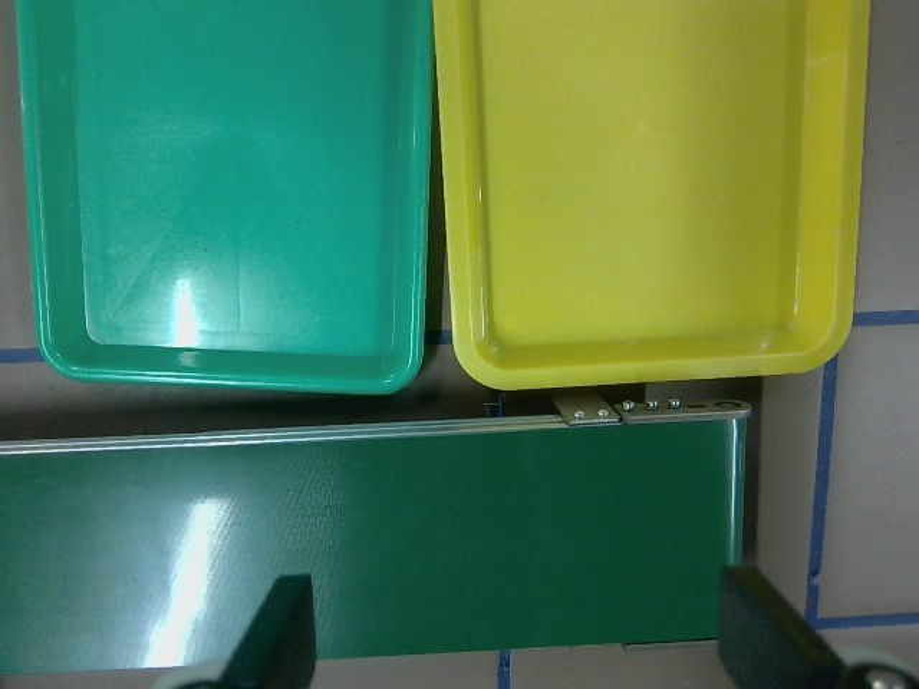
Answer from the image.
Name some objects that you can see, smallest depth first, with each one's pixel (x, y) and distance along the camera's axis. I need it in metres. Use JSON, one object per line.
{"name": "green plastic tray", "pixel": [221, 191], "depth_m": 0.440}
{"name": "yellow plastic tray", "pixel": [635, 191], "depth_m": 0.446}

